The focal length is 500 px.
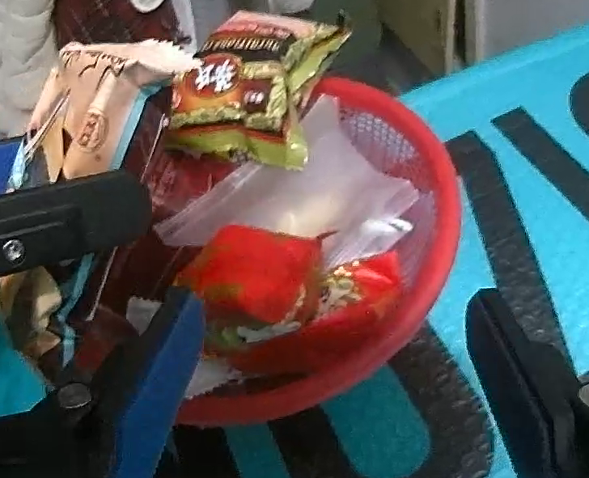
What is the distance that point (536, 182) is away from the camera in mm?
238

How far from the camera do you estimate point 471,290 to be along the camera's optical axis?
8.44 inches

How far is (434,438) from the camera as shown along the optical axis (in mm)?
181

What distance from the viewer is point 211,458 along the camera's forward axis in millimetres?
196

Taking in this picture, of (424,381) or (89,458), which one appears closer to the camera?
(89,458)

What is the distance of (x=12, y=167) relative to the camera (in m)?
0.14

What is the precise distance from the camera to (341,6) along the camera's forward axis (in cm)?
95.9

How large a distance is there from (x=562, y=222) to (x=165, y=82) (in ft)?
0.65

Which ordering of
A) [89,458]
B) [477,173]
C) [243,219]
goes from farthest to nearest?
[477,173] > [243,219] > [89,458]

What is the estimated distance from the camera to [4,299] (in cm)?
12.2

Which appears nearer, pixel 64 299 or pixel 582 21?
pixel 64 299

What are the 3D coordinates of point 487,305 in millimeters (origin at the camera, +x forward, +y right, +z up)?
(108, 44, -16)

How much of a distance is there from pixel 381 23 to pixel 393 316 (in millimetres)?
1079

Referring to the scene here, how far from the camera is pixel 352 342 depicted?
0.15 metres

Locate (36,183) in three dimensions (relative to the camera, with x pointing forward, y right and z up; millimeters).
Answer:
(134, -77, 14)

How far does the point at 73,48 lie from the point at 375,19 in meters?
1.02

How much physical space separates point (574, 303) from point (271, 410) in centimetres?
14.0
